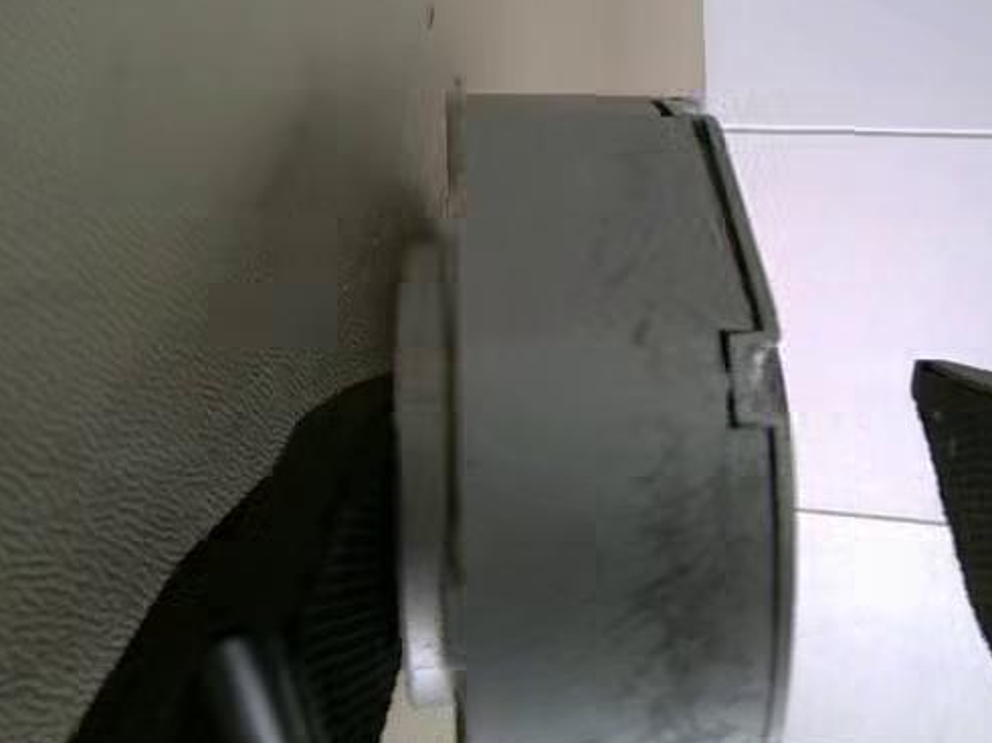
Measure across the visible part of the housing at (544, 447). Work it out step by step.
Physical size ≈ 3.6 cm
Endpoints: (405, 447), (788, 447)
Size in the image = 788 - 405 = 383 px
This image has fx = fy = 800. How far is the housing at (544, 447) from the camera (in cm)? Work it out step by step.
Depth = focal length · physical size / size in the image = 800 · 3.6 / 383 = 7.5 cm
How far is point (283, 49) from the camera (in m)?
0.097
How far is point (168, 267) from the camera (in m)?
0.080
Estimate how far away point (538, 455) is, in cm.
7.0
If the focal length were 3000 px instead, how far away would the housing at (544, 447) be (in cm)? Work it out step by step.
Depth = focal length · physical size / size in the image = 3000 · 3.6 / 383 = 28.2 cm
